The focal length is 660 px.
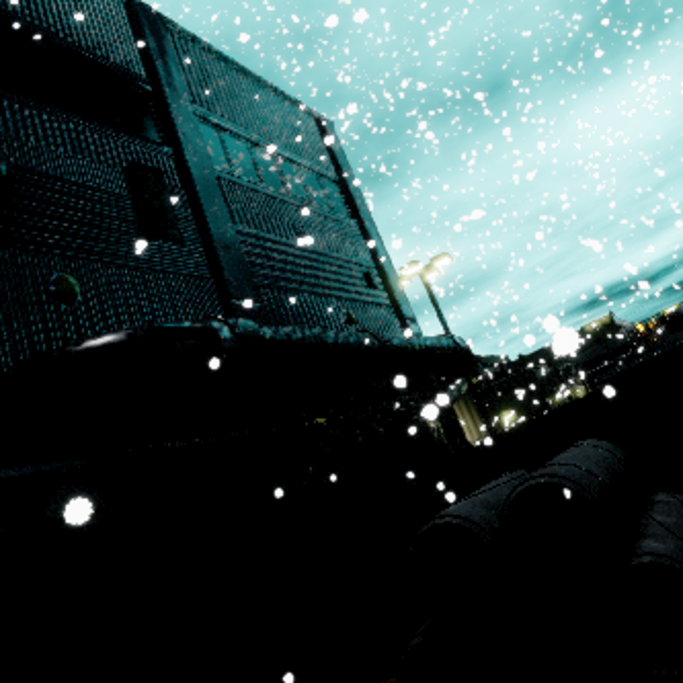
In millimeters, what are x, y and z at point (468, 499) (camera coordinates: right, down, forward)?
(1158, 1380, 6159)

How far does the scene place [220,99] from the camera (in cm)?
1603

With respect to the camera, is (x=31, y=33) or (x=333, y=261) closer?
(x=31, y=33)

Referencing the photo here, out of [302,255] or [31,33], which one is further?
[302,255]

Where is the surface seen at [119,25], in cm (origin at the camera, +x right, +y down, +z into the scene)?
(-476, -678, 1358)

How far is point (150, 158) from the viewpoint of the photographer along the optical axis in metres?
12.5

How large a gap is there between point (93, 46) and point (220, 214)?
405 centimetres

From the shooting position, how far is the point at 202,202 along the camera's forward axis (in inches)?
511

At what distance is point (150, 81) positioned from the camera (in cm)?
1361

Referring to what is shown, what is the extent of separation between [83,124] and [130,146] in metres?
1.01

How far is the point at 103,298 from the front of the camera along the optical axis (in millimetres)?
10103

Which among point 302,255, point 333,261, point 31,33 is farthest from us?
point 333,261

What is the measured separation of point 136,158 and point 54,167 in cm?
205

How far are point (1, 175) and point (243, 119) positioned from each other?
9187 millimetres

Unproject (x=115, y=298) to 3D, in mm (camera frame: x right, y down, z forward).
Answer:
(-3397, -721, 10306)

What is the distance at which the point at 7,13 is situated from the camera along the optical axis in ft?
35.5

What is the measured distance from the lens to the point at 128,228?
36.7 feet

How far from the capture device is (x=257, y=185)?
51.5 feet

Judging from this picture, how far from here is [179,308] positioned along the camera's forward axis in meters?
11.4

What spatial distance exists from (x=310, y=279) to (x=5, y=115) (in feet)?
25.1

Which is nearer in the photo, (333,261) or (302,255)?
(302,255)

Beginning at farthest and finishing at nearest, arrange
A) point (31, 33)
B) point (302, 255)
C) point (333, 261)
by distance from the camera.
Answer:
point (333, 261) → point (302, 255) → point (31, 33)

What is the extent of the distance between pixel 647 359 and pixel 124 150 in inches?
540
